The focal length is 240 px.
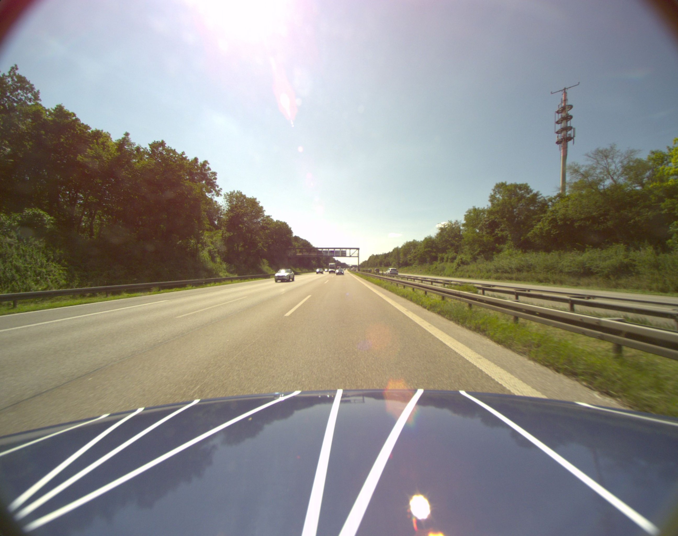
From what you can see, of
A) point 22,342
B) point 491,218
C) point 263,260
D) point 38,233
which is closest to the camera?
point 22,342

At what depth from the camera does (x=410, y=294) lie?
12278 millimetres

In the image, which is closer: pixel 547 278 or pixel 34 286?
pixel 34 286

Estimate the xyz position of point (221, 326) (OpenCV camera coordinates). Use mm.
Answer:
(-3579, 1683, 7151)

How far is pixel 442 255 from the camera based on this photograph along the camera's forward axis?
2881 inches

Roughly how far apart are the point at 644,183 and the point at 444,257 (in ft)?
148

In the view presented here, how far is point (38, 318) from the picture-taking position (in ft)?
30.8

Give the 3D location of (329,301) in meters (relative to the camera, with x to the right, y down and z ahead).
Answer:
(-0.56, 1.55, 12.06)

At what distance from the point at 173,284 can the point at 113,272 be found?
14.8ft

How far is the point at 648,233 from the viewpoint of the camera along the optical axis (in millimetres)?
24484

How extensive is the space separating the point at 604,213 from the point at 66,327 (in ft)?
151

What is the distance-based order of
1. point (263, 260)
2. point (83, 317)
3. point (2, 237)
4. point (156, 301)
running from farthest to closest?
point (263, 260)
point (2, 237)
point (156, 301)
point (83, 317)

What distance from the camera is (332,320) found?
762 centimetres

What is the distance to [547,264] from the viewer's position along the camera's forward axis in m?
30.6

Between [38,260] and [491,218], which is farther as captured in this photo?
[491,218]

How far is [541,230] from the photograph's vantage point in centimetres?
3397

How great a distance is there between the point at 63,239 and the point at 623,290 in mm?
44119

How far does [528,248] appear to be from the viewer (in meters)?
39.9

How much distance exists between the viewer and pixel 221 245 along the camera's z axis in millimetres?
45817

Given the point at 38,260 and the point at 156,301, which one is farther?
the point at 38,260

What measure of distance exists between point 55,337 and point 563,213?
44026 millimetres

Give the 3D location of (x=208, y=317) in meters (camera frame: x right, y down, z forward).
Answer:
(-4.78, 1.69, 8.62)

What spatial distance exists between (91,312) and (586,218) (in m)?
48.2
